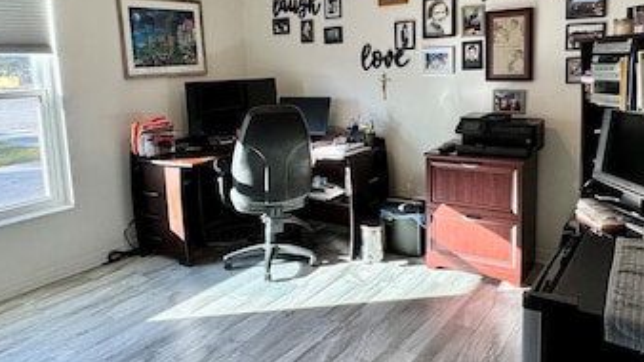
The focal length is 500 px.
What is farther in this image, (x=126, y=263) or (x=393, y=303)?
(x=126, y=263)

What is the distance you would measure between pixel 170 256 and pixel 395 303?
65.4 inches

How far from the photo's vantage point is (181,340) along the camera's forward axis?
8.40 ft

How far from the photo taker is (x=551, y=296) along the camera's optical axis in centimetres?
110

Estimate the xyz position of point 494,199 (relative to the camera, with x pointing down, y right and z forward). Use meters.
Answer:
(0.09, 1.02, 2.92)

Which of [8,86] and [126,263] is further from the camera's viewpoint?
[126,263]

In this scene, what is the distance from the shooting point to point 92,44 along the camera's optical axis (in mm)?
3258

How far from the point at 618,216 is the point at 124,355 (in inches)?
95.2

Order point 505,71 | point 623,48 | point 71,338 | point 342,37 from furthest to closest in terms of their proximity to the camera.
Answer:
point 342,37, point 505,71, point 71,338, point 623,48

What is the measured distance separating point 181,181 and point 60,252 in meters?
0.90

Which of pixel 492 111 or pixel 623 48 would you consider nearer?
pixel 623 48

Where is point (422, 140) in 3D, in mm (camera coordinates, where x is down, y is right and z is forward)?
(-308, 723, 3541)

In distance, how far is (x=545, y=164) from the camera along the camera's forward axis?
3.11 m

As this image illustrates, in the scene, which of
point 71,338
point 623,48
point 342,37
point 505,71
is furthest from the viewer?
point 342,37

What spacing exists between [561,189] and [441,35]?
1.25 m

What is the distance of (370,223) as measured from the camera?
11.3ft

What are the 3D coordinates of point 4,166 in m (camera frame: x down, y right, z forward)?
(-0.10, -1.94, 3.06)

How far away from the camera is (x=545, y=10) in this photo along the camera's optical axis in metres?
2.88

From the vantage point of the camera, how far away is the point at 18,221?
305cm

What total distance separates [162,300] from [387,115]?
1.96 m

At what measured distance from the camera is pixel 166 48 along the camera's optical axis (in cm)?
369

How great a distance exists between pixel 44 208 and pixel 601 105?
332 centimetres

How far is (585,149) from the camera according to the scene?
2.65 meters
